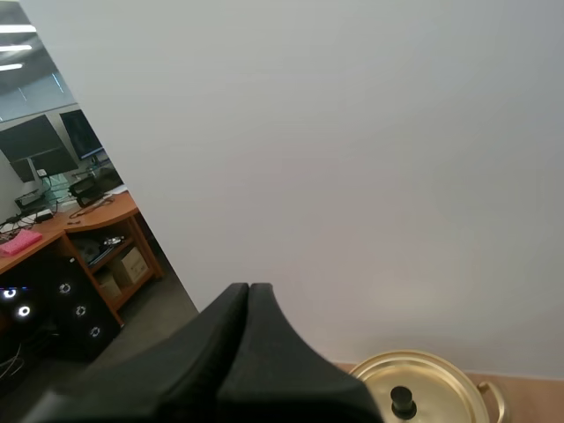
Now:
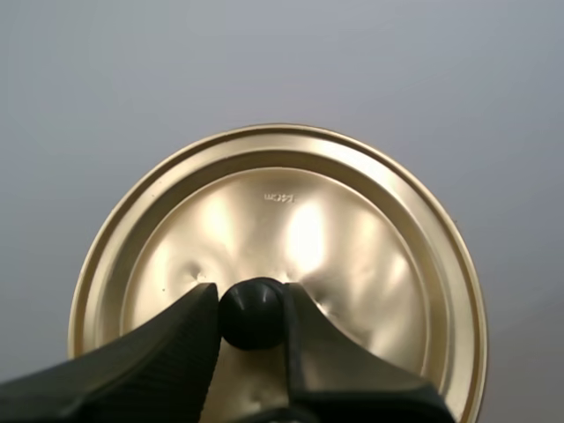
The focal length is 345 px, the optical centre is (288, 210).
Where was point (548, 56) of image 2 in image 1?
out of view
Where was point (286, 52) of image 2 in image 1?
out of view
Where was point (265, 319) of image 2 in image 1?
moved
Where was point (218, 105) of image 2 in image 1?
out of view
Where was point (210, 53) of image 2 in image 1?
out of view
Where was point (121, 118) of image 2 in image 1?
out of view
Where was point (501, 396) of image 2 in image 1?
out of view
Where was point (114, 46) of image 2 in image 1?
out of view
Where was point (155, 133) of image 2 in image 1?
out of view
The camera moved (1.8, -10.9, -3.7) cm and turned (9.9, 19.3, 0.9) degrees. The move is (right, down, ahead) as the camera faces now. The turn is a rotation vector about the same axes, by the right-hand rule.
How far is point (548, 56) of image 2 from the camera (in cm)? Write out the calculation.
Match in image 1: out of view, so can't triangulate
Depth ≈ 33.5 cm
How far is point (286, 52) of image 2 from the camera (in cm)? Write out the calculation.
Match in image 1: out of view, so can't triangulate
Depth ≈ 33.7 cm
